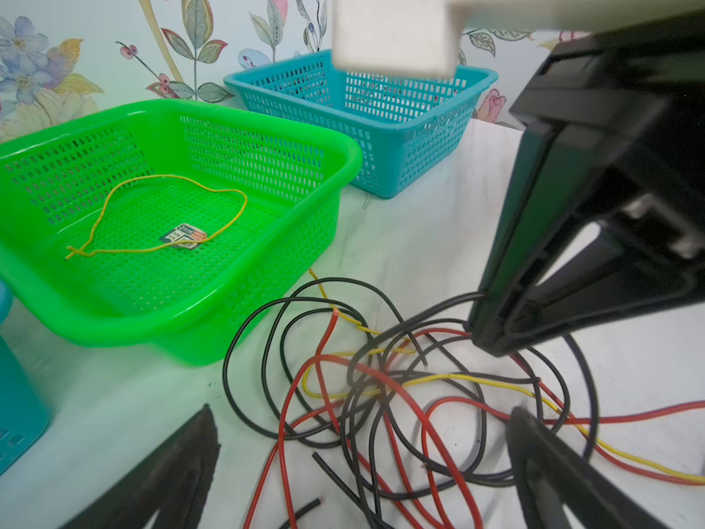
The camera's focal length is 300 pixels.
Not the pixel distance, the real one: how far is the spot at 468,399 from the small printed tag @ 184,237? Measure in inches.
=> 13.0 in.
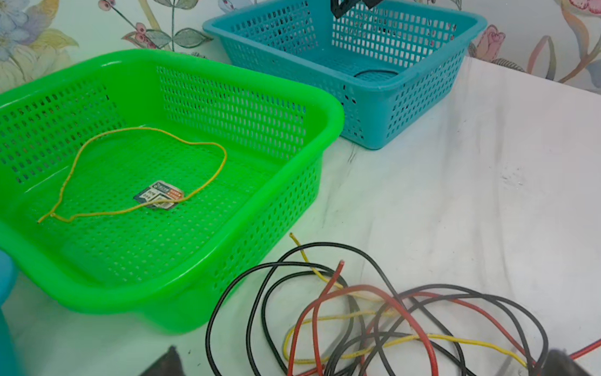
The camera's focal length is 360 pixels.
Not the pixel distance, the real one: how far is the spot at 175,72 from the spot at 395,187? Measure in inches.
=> 12.3 in.
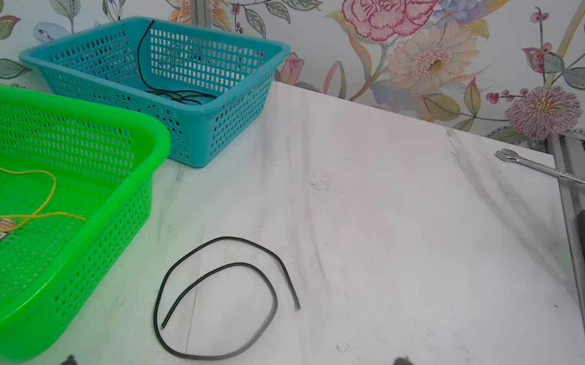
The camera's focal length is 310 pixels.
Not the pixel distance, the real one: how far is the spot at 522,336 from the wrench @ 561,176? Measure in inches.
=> 11.5 in.
